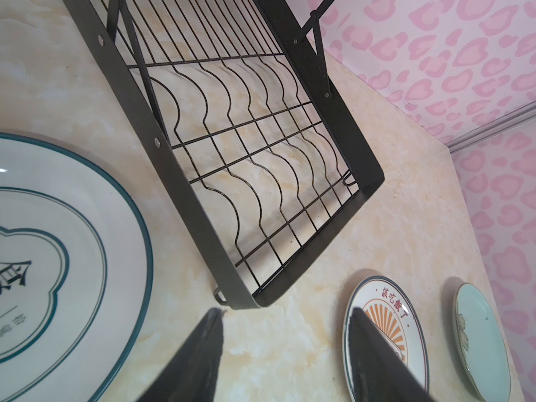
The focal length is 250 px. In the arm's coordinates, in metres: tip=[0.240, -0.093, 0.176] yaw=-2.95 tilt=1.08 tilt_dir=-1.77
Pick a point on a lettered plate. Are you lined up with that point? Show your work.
Lettered plate: pixel (46, 274)
Going straight down, the gripper lands at: (169, 322)
Gap right in the picture ≈ -0.092 m
Gap up in the picture ≈ 0.030 m
Picture right, in the arm's axes = (cos(yaw), sin(yaw)) = (cos(-2.95), sin(-2.95)) = (-0.982, -0.190)
Picture up, in the arm's axes = (-sin(yaw), cos(yaw)) = (0.190, -0.982)
Move = gap right × picture right + gap up × picture up = -0.092 × (-0.982, -0.190) + 0.030 × (0.190, -0.982) = (0.096, -0.012) m
Goal = tip + move = (0.240, -0.093) + (0.096, -0.012) = (0.336, -0.105) m
Distance to move = √(0.096² + (-0.012)²) = 0.097 m
Lined up (within 0.02 m)? 0.097 ≥ 0.02, so no
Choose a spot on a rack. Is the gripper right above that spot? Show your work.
Rack: pixel (267, 166)
Going straight down, the gripper lands at: (169, 322)
Gap right in the picture ≈ 0.078 m
Gap up in the picture ≈ 0.162 m
Picture right, in the arm's axes = (cos(yaw), sin(yaw)) = (cos(-2.95), sin(-2.95)) = (-0.982, -0.190)
Picture up, in the arm's axes = (-sin(yaw), cos(yaw)) = (0.190, -0.982)
Move = gap right × picture right + gap up × picture up = 0.078 × (-0.982, -0.190) + 0.162 × (0.190, -0.982) = (-0.046, -0.174) m
Goal = tip + move = (0.240, -0.093) + (-0.046, -0.174) = (0.194, -0.267) m
Distance to move = √((-0.046)² + (-0.174)²) = 0.180 m
Lined up (within 0.02 m)? 0.180 ≥ 0.02, so no
